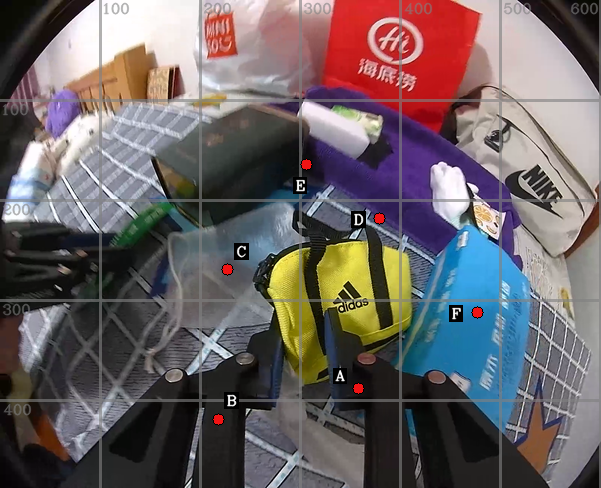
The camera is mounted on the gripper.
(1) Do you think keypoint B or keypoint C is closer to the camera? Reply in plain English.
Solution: keypoint B
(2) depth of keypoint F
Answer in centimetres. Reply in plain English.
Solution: Looks like 10.6 cm.
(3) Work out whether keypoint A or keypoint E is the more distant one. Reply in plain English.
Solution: Keypoint E sits farther back.
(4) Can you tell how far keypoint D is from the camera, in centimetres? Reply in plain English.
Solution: Roughly 20.9 cm from the viewpoint.
